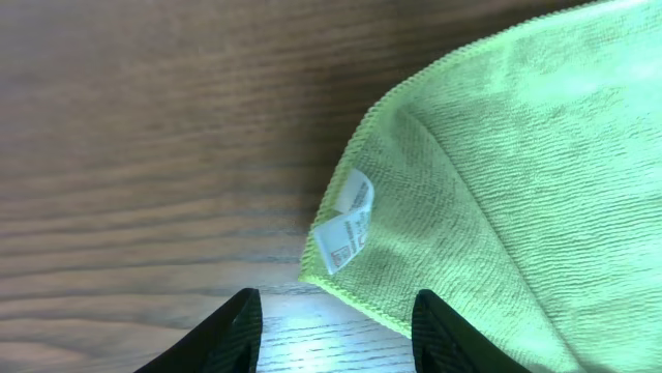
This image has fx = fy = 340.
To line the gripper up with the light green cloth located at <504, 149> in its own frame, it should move 7.7 cm to the right and 2.1 cm up.
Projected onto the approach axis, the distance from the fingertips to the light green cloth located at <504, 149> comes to 7.1 cm.
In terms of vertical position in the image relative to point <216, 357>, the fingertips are further up.
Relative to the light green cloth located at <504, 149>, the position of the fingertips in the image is lower.
